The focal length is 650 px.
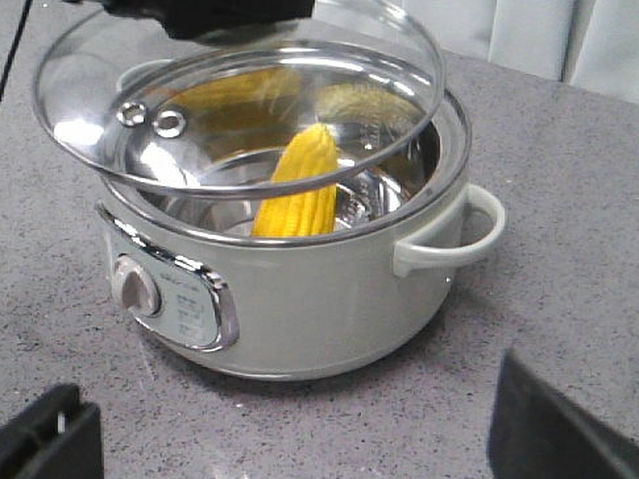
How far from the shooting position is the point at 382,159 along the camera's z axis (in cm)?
34.3

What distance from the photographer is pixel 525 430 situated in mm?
102

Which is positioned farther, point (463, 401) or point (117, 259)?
point (463, 401)

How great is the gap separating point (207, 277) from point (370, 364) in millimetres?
151

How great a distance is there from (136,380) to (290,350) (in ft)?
0.398

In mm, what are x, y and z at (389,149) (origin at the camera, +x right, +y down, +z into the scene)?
(36, -47, 344)

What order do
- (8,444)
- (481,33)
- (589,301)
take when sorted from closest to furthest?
(8,444) → (589,301) → (481,33)

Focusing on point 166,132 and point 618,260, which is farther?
point 618,260

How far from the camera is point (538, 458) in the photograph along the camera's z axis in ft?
0.322

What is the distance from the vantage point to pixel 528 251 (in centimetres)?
53.0

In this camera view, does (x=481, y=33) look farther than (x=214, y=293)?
Yes

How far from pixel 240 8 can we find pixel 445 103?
0.162m

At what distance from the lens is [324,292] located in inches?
13.94

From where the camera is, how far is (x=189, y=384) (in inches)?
16.85

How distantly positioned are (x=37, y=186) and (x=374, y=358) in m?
0.370

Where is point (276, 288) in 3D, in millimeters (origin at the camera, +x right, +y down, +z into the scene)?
(-23, 26, 348)

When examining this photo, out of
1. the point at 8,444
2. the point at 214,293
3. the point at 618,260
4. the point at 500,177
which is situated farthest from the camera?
the point at 500,177

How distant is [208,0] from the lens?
12.30 inches

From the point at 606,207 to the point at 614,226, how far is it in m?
0.024

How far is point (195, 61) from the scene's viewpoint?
0.466 meters

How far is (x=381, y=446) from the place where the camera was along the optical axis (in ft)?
1.302

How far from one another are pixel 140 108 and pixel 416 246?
0.717ft

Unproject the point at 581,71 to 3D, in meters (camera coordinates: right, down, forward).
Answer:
(0.276, -0.177, 0.713)
